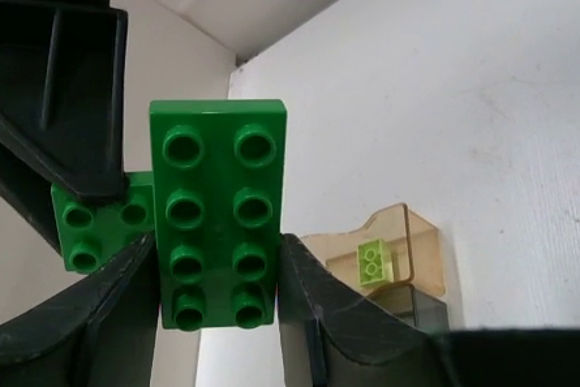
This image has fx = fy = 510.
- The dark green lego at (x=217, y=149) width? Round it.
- roughly 3cm
